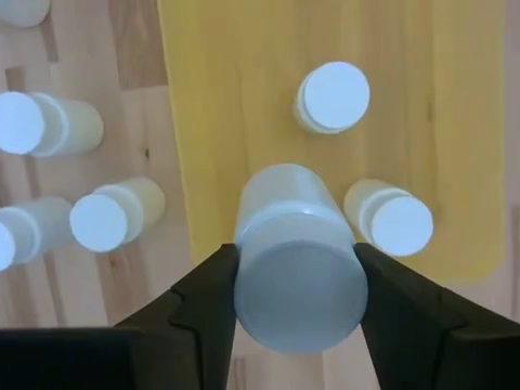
Operator: Sweeping your gaze up the frame from its lower edge, which would you notice first, the round white cap seen at x=337, y=87 or the white bottle seen at x=389, y=216? Format: JSON
Robot: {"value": "the white bottle"}
Operator: Treating the image as a 2D array with row 0 at the bottom, is the white bottle seen at x=389, y=216 in a lower-numbered row than the round white cap seen at x=337, y=87? Format: JSON
Robot: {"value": "yes"}
